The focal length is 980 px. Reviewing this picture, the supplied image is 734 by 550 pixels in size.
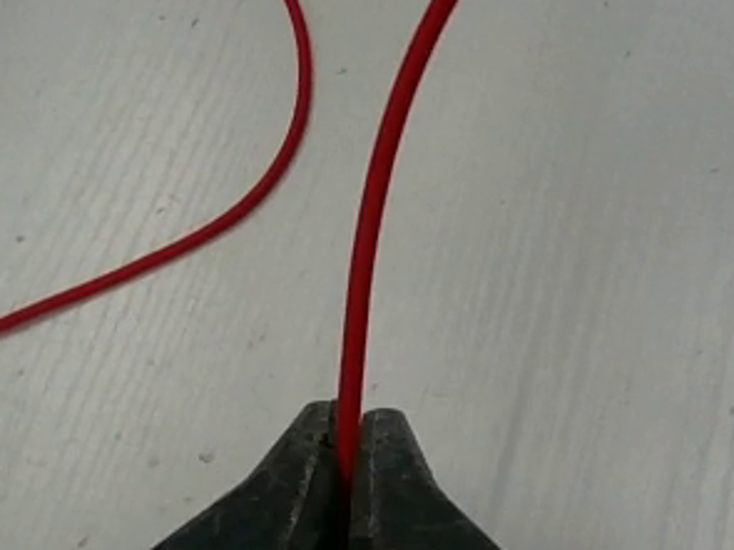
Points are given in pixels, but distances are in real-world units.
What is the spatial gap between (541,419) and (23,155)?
14.0 centimetres

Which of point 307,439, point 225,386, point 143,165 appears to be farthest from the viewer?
point 143,165

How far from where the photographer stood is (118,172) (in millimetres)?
237

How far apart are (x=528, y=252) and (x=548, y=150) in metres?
0.025

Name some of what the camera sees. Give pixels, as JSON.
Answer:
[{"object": "cable", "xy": [386, 138]}]

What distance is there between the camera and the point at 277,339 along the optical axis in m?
0.218

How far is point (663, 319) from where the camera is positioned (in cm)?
20.6

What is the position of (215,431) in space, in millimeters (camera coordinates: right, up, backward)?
(-33, -35, -214)

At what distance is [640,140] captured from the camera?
21.9cm

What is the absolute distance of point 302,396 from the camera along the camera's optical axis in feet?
0.700

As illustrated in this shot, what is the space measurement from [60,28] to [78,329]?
0.081 m

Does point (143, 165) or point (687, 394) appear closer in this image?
point (687, 394)

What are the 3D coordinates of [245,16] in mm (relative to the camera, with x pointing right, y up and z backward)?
(-30, 64, -245)

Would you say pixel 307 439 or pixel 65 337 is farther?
pixel 65 337

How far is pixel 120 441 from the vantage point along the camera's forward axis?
0.217 m

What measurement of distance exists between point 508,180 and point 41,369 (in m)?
0.115

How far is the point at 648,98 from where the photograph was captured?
22.2 centimetres

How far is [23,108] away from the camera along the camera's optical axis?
0.811 feet
